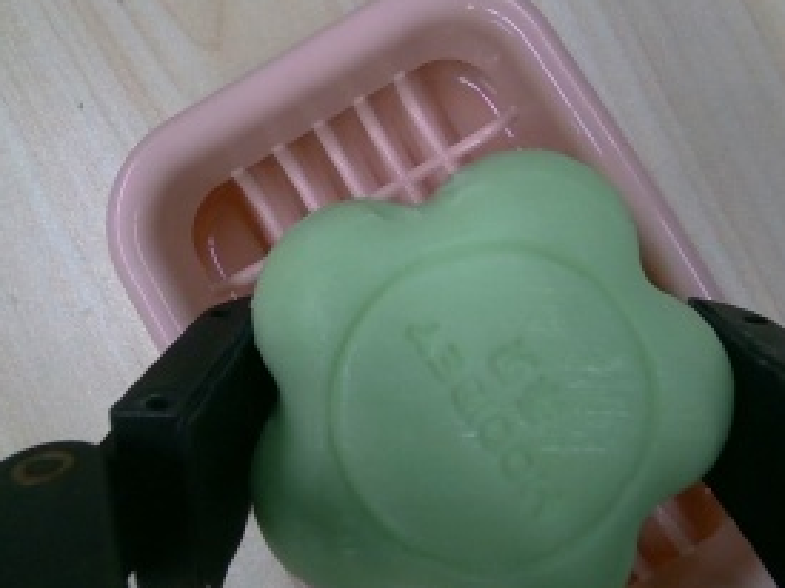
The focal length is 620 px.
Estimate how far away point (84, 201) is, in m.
0.14
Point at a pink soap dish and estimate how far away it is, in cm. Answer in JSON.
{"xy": [435, 81], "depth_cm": 11.2}
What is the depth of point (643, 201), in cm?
10.4
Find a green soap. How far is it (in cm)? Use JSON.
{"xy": [503, 412], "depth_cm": 6.9}
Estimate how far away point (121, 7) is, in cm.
14.0
